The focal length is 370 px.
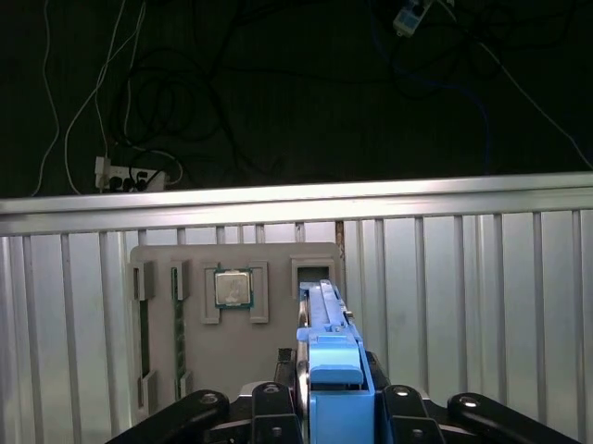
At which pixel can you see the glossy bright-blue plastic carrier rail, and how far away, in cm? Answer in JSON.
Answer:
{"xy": [335, 379], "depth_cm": 11.6}

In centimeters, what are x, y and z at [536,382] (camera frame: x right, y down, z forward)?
(24.4, 15.8, 36.9)

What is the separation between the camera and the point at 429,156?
47.23 inches

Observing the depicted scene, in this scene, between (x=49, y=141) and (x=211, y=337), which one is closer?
(x=211, y=337)

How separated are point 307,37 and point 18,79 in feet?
3.132

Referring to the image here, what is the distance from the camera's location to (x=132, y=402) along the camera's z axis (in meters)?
0.370

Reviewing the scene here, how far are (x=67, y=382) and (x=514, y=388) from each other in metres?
0.456

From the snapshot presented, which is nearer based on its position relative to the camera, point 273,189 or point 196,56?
point 273,189

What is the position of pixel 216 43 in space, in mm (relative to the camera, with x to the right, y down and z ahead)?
(-258, -589, 1169)

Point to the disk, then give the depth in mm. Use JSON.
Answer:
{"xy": [321, 310], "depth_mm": 180}

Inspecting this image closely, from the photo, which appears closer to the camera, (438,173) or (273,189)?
(273,189)

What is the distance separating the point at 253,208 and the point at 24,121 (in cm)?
122.4

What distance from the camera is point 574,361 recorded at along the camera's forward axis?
0.368 metres

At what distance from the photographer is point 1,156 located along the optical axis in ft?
3.894

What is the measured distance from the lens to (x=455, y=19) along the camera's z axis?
46.60 inches

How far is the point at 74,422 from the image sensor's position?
0.370 metres

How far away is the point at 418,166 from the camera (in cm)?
119.9

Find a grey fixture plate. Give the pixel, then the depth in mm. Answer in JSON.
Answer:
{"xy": [233, 355], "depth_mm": 360}

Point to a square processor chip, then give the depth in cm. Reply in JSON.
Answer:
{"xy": [233, 288], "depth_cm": 34.6}

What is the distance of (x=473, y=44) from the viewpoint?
119.0cm

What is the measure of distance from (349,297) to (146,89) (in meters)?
1.099
